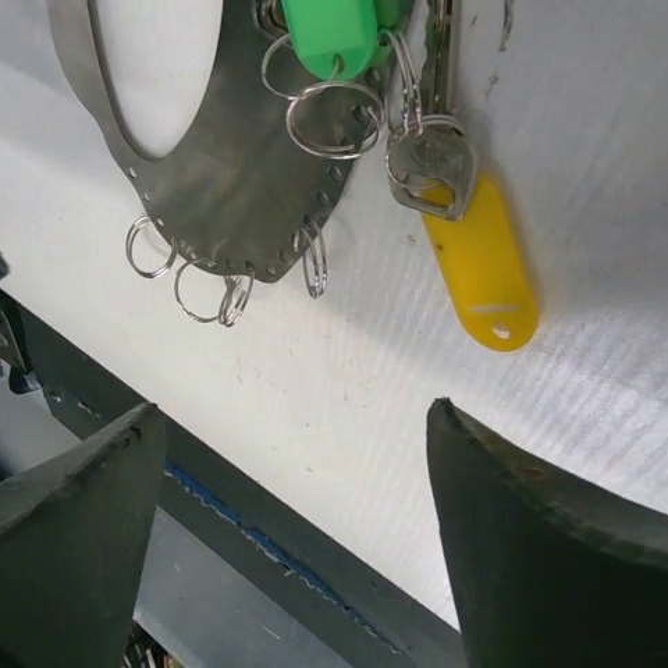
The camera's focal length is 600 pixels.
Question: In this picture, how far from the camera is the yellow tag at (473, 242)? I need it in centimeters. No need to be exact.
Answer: 14 cm.

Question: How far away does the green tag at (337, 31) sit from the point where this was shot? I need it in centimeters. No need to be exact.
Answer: 12 cm.

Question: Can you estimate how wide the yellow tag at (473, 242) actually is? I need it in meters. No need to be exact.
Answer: 0.02 m.

